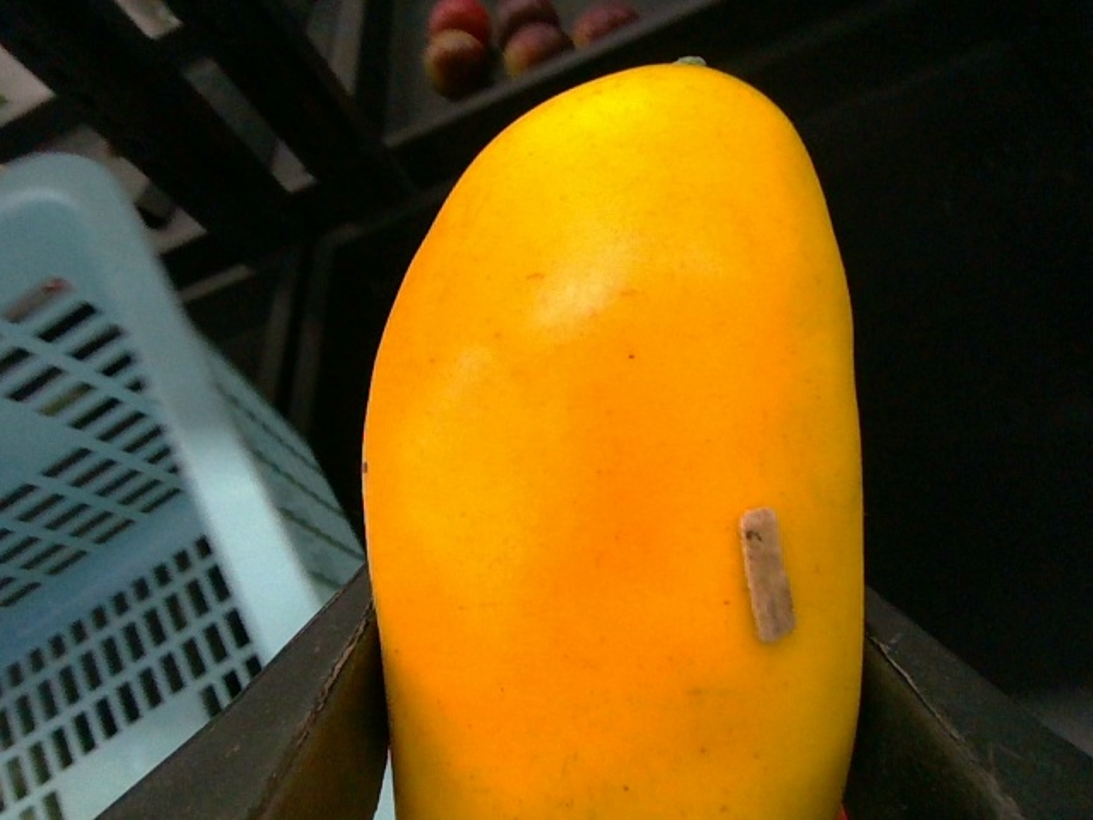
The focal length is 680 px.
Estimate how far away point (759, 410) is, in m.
0.065
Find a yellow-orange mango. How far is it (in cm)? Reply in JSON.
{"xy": [615, 443], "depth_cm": 6.4}
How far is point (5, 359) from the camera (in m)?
0.257
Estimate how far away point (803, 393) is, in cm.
6.6
